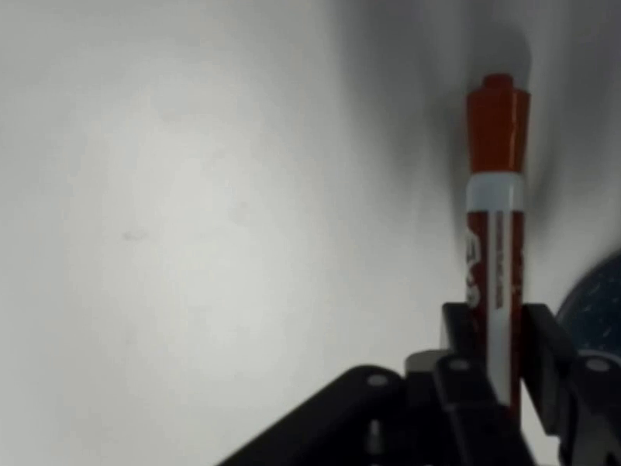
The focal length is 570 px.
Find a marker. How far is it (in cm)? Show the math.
Location: (498, 102)
Edge pixels: (467, 246), (522, 246)
Apparent size = 522 - 467 = 55 px
True size: about 1.7 cm
Depth = focal length * true size / apparent size = 570 * 1.7 / 55 = 17.6 cm
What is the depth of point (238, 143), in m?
0.173
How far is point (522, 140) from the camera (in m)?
0.170
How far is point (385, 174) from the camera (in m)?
0.184
